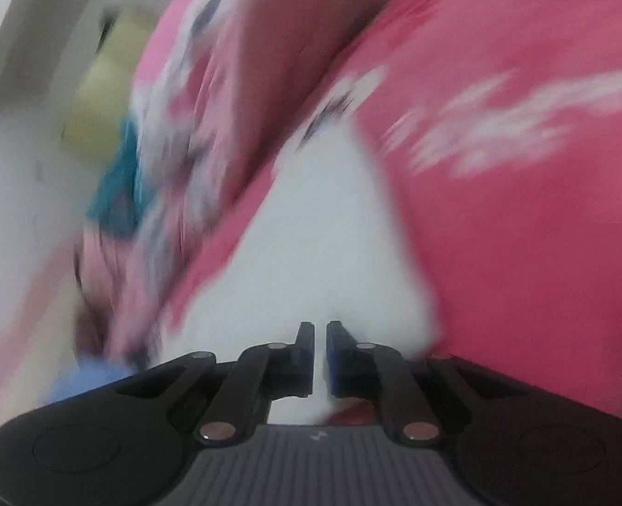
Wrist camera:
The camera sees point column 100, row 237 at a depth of 1.050 meters.
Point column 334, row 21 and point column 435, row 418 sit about 0.674 meters from each other.
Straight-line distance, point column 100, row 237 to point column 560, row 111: 1.261 meters.
